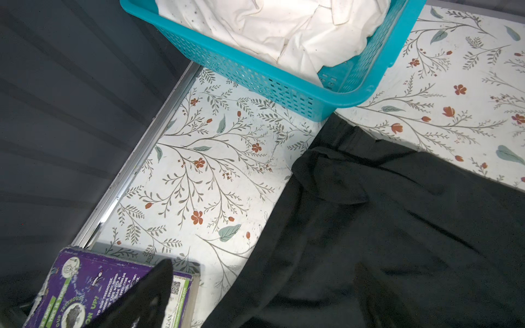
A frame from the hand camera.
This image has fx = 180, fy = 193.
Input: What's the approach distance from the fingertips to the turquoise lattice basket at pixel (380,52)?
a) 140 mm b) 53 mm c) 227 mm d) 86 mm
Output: a) 140 mm
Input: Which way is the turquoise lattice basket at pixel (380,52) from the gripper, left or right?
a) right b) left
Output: a) right
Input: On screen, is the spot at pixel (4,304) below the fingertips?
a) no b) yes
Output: b) yes
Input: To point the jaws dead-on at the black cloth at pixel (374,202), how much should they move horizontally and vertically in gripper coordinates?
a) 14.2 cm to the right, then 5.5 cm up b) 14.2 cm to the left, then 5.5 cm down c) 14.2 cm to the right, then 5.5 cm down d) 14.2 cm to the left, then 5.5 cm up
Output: c) 14.2 cm to the right, then 5.5 cm down
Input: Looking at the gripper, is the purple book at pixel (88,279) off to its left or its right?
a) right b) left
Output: b) left
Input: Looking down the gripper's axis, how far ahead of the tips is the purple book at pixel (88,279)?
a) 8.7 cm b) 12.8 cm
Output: a) 8.7 cm
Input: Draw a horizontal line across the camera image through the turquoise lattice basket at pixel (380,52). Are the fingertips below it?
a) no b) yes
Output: b) yes
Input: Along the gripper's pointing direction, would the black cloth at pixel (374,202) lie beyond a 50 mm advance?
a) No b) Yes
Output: b) Yes
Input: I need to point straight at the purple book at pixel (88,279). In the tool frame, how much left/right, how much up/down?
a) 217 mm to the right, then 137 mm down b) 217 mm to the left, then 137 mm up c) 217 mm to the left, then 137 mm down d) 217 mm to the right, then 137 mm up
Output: c) 217 mm to the left, then 137 mm down
